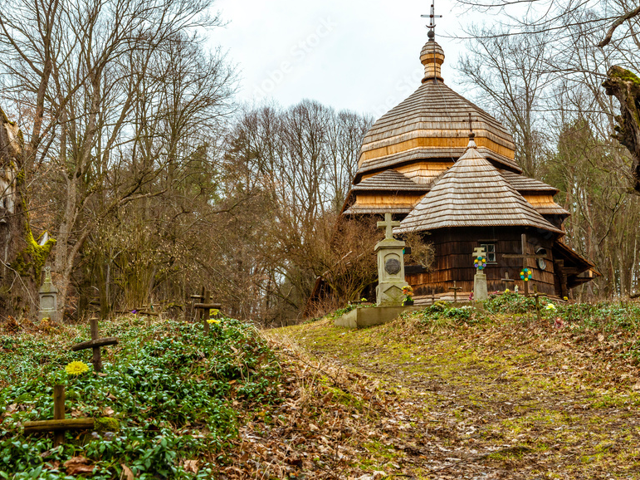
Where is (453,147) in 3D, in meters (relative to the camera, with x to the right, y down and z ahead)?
(5.60, -3.88, 26.35)

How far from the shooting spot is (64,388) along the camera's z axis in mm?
4185

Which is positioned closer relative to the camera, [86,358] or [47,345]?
[86,358]

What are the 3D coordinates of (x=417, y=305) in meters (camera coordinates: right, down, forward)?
(2.40, 1.60, 15.50)

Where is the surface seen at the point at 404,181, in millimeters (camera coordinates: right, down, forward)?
(3378, -2334, 25154)

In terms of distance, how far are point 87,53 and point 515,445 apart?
16.7m

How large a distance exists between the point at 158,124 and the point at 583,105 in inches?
608

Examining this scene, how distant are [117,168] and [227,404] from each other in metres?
17.3

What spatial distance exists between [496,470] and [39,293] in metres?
10.8

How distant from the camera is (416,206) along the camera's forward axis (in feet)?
71.2

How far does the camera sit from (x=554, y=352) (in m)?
9.72

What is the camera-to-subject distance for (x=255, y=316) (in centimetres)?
2906

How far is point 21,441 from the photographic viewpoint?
4.02 m

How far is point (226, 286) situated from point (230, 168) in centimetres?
539

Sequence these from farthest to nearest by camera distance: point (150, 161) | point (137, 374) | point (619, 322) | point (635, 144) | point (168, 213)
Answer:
point (168, 213) > point (150, 161) > point (635, 144) > point (619, 322) > point (137, 374)

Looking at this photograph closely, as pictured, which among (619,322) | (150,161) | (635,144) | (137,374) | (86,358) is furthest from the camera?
(150,161)

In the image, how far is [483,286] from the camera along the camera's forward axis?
15.9m

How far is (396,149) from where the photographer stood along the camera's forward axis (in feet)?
88.9

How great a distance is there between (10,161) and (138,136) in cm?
604

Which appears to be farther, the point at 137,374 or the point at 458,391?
the point at 458,391

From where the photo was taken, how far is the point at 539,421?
661 cm

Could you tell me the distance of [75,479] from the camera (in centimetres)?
362

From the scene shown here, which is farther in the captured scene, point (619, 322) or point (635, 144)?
point (635, 144)
